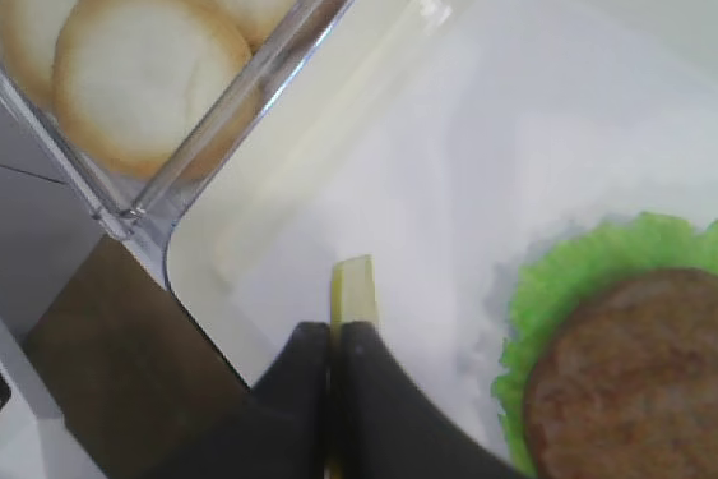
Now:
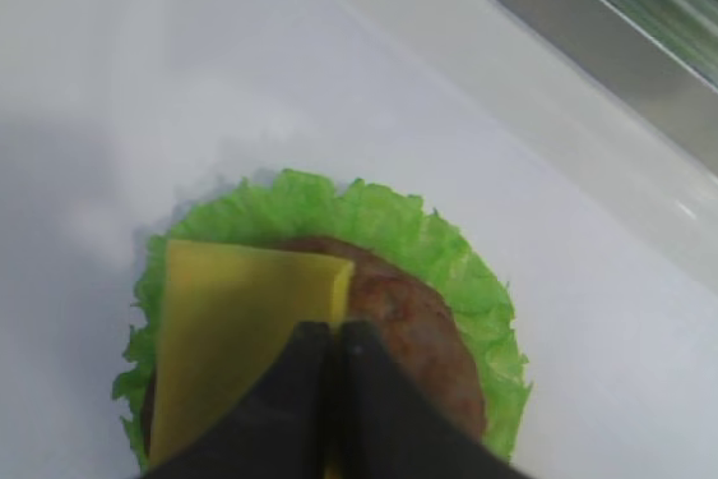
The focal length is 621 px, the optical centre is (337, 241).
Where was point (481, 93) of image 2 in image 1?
out of view
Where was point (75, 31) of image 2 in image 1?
[450, 110]
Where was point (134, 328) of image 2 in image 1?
[507, 341]
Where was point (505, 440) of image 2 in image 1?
out of view
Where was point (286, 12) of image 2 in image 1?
[632, 80]
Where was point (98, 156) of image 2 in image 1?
[466, 206]
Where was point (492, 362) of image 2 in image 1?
out of view
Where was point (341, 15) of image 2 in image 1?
[685, 79]
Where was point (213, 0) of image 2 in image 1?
[564, 77]
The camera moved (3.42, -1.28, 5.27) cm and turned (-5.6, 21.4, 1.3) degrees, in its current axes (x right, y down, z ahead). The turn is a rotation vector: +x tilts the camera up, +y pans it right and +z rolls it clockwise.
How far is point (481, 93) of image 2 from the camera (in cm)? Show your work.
Match in image 1: out of view, so can't triangulate
Estimated depth ≈ 20.5 cm
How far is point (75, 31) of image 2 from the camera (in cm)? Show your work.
Match in image 1: (450, 110)
Lens distortion: small
Without the rotation = (450, 110) rotated by (5.6, -21.4, -1.3) degrees = (211, 44)
Disparity in x = 211 - 75 = 136 px
Pixels from centre = 211 - 337 = -126 px
Depth = (focal length × move right - pixels from centre × move ahead) / disparity = (621 × 3.42 - (-126) × 5.27) / 136 = (2123.82 - (-664.02)) / 136 = 2787.84 / 136 = 20.5 cm
